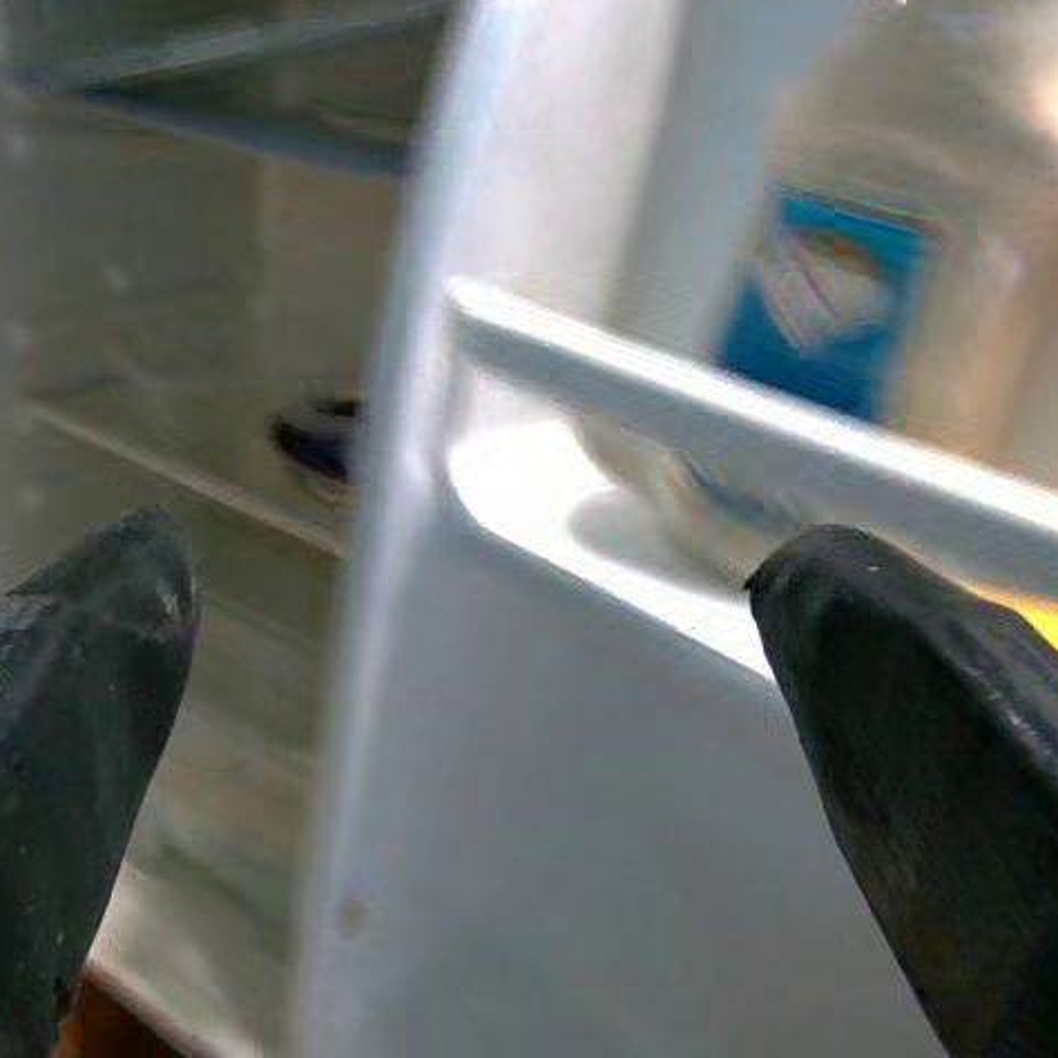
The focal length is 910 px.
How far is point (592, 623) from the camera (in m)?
0.193
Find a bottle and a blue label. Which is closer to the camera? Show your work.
Bottle: pixel (949, 143), depth ≈ 14.7 cm
Blue label: pixel (815, 333), depth ≈ 17.1 cm
Compare the depths: 14.7 < 17.1
Answer: bottle
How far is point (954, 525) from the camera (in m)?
0.144
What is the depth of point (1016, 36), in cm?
13.9
